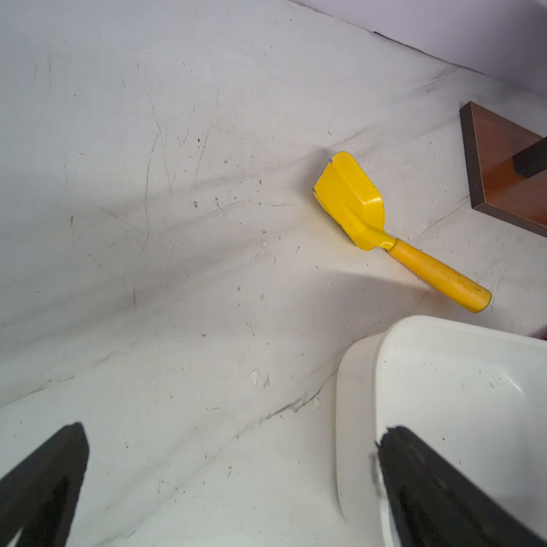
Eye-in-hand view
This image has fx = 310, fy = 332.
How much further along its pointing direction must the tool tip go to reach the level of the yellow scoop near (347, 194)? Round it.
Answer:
23 cm
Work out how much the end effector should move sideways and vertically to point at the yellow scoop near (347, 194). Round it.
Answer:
10 cm right, then 1 cm up
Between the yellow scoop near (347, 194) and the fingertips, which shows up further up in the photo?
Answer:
the yellow scoop near (347, 194)
